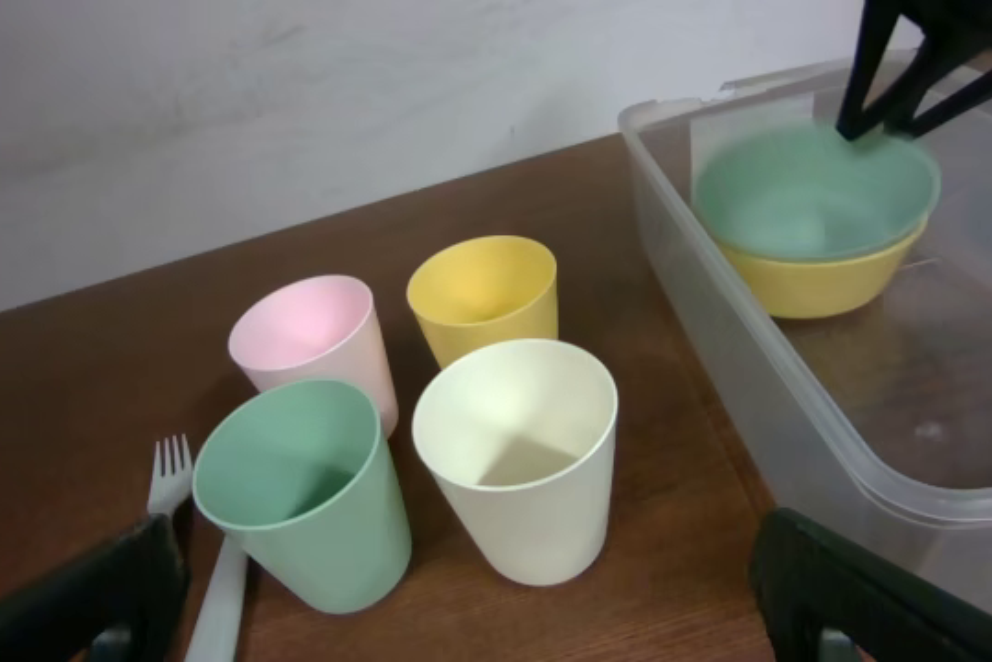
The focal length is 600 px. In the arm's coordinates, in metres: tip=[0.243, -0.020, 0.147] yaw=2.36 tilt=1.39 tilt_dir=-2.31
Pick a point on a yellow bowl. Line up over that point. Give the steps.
Yellow bowl: pixel (812, 278)
Where the gripper would land: below the image
Gap right in the image: about 0.161 m
Gap up in the image: about 0.221 m
Image right, in the arm's axes = (cos(yaw), sin(yaw)) = (cos(2.36), sin(2.36)) = (-0.710, 0.704)
Image up, in the arm's axes = (-sin(yaw), cos(yaw)) = (-0.704, -0.710)
Move = gap right * image right + gap up * image up = 0.161 * (-0.710, 0.704) + 0.221 * (-0.704, -0.710) = (-0.270, -0.044) m
New position = tip + move = (0.243, -0.020) + (-0.270, -0.044) = (-0.027, -0.064) m
Length of the move = sqrt((-0.270)^2 + (-0.044)^2) = 0.274 m
Lined up to begin with (within 0.02 m)? 0.274 >= 0.02, so no
